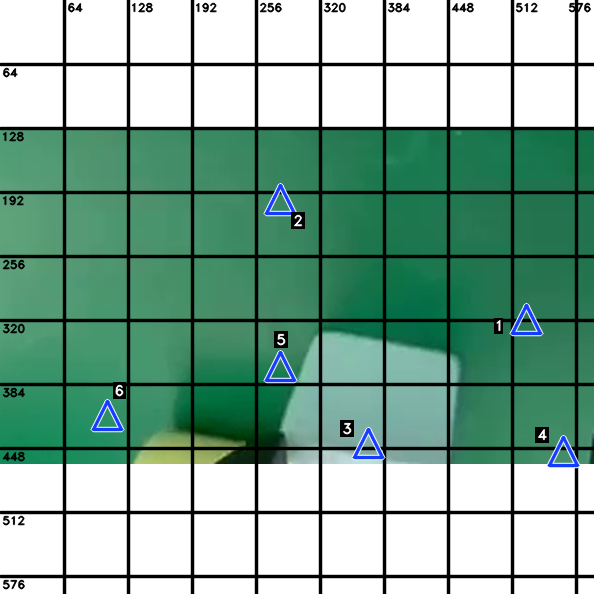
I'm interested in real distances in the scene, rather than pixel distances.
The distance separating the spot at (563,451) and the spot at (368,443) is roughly 6 centimetres.
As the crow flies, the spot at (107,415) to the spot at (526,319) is 13 centimetres.
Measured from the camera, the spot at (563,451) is 15 centimetres away.
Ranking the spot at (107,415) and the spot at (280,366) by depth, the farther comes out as the spot at (107,415).
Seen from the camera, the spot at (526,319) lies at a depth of 13 centimetres.
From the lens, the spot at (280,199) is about 13 centimetres away.
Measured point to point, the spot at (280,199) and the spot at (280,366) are 5 centimetres apart.
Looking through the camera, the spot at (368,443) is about 11 centimetres away.
